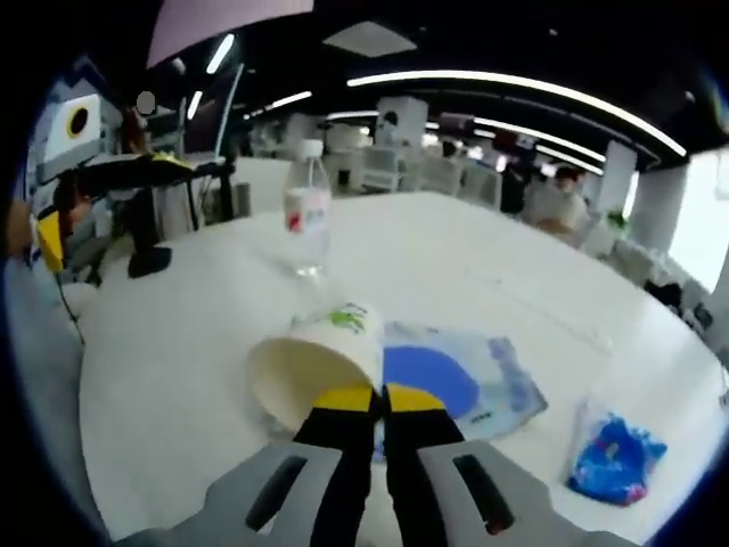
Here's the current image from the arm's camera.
how far away is the spot at column 251, row 343 from the camera in this shot
I need it in centimeters. 20.7 cm.
Along the viewing direction, how far away is the spot at column 445, row 354? I need it in centimeters. 20.8 cm.
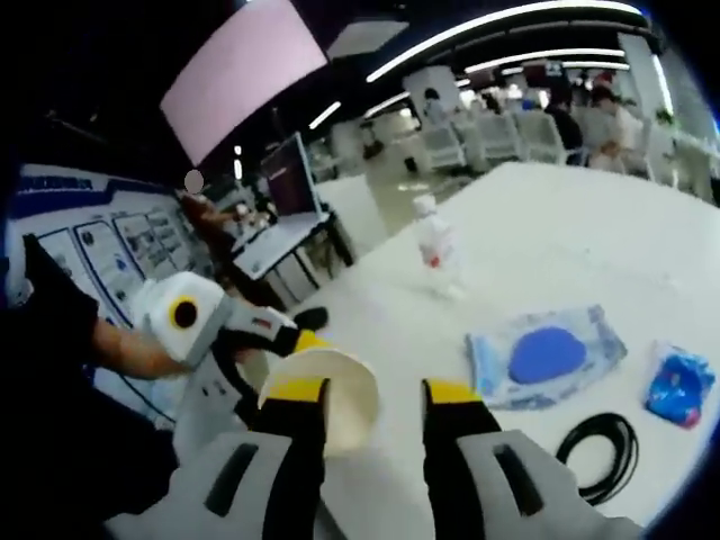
how far away is the spot at column 452, row 215 from the camera in this shot
I need it in centimeters. 65.9 cm.
Along the viewing direction, how far away is the spot at column 480, row 120? I need it in centimeters. 213.6 cm.
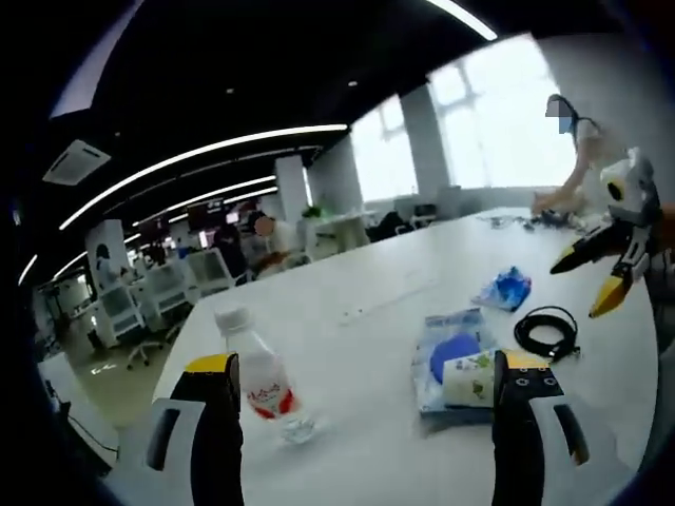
how far away is the spot at column 514, row 124 from the camera in this shot
I need it in centimeters. 166.1 cm.
Along the viewing direction, how far away is the spot at column 222, row 270? I need it in centimeters. 178.2 cm.
